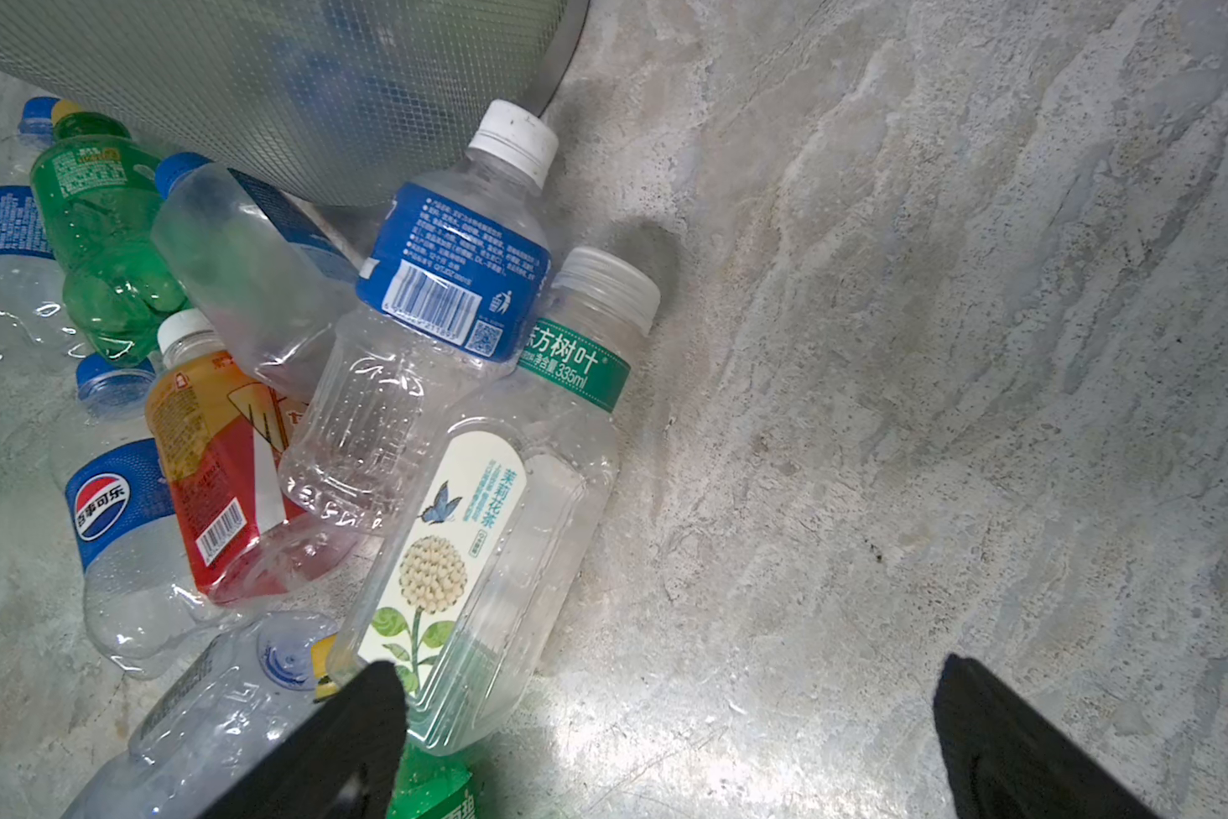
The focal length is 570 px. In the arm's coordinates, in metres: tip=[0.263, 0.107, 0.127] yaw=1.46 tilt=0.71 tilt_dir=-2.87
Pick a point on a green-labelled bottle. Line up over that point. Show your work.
Green-labelled bottle: at (94, 185)
Going straight down, the gripper lands at: (762, 576)
Error right in the picture ≈ -0.321 m
Error up in the picture ≈ 0.171 m
Picture right, in the arm's axes = (cos(yaw), sin(yaw)) = (cos(1.46), sin(1.46)) = (0.111, 0.994)
Picture up, in the arm's axes = (-sin(yaw), cos(yaw)) = (-0.994, 0.111)
Move = error right * picture right + error up * picture up = -0.321 * (0.111, 0.994) + 0.171 * (-0.994, 0.111) = (-0.206, -0.300) m
Target = tip + move = (0.263, 0.107) + (-0.206, -0.300) = (0.057, -0.193) m
Distance to move = sqrt((-0.206)^2 + (-0.300)^2) = 0.364 m
Lined up before moving (within 0.02 m)? 0.364 >= 0.02, so no
